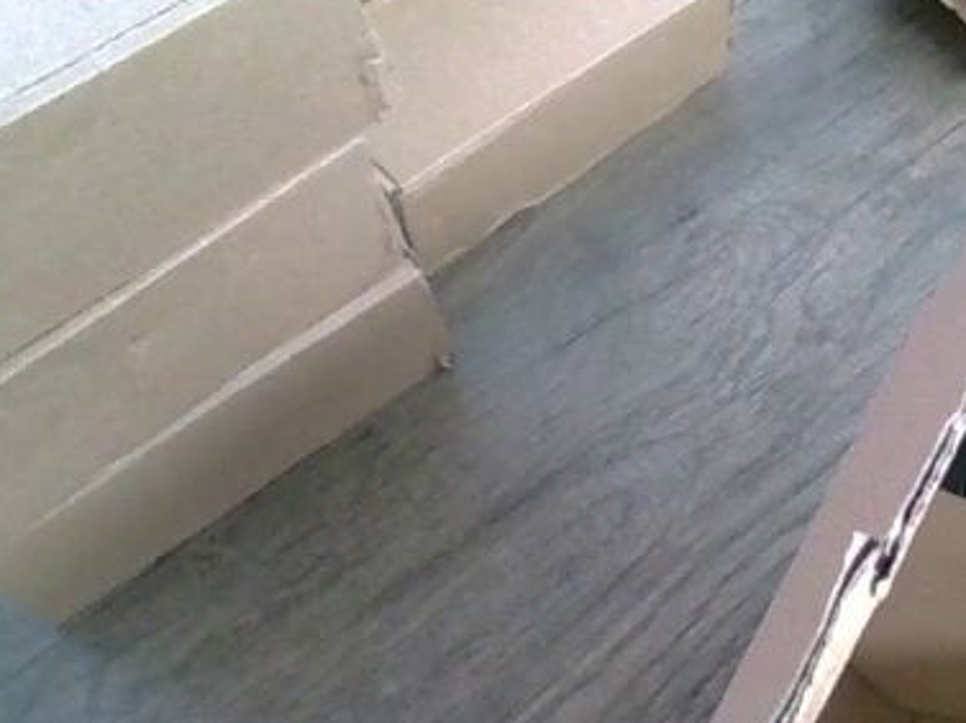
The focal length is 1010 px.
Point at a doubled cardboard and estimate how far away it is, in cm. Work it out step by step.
Position in the image: (383, 342)
Opposite edges: (7, 599), (434, 306)
Size in pixels = √((434 − 7)² + (599 − 306)²) = 518 px
Physical size ≈ 17.8 cm
Distance from the camera = focal length × physical size / size in pixels = 1010 × 17.8 / 518 = 34.7 cm
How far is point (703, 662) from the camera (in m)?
0.362
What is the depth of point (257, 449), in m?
0.370
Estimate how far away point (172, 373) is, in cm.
31.2
